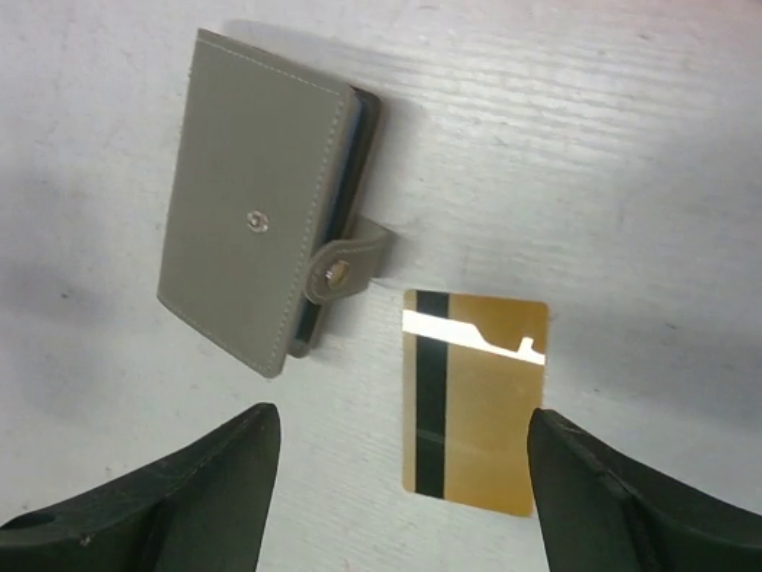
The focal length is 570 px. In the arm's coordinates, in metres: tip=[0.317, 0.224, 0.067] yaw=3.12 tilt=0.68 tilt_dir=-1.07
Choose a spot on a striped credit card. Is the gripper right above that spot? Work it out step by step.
Striped credit card: at (475, 399)
Spot straight below the gripper: (472, 349)
Offset right in the image ≈ 0.001 m
Offset up in the image ≈ -0.019 m
Image right, in the arm's axes = (cos(yaw), sin(yaw)) = (cos(3.12), sin(3.12)) = (-1.000, 0.022)
Image up, in the arm's axes = (-sin(yaw), cos(yaw)) = (-0.022, -1.000)
Move = offset right · image right + offset up · image up = 0.001 · (-1.000, 0.022) + (-0.019) · (-0.022, -1.000) = (-0.001, 0.019) m
Target = tip + move = (0.317, 0.224) + (-0.001, 0.019) = (0.316, 0.243) m
Distance to move = √((-0.001)² + 0.019²) = 0.019 m
Lined up (within 0.02 m)? 0.019 < 0.02, so yes
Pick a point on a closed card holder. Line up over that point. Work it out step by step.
Closed card holder: at (264, 203)
Spot straight below the gripper: (472, 349)
Offset right in the image ≈ -0.069 m
Offset up in the image ≈ 0.052 m
Image right, in the arm's axes = (cos(yaw), sin(yaw)) = (cos(3.12), sin(3.12)) = (-1.000, 0.022)
Image up, in the arm's axes = (-sin(yaw), cos(yaw)) = (-0.022, -1.000)
Move = offset right · image right + offset up · image up = -0.069 · (-1.000, 0.022) + 0.052 · (-0.022, -1.000) = (0.068, -0.054) m
Target = tip + move = (0.317, 0.224) + (0.068, -0.054) = (0.385, 0.170) m
Distance to move = √(0.068² + (-0.054)²) = 0.087 m
Lined up already (within 0.02 m)? 0.087 ≥ 0.02, so no
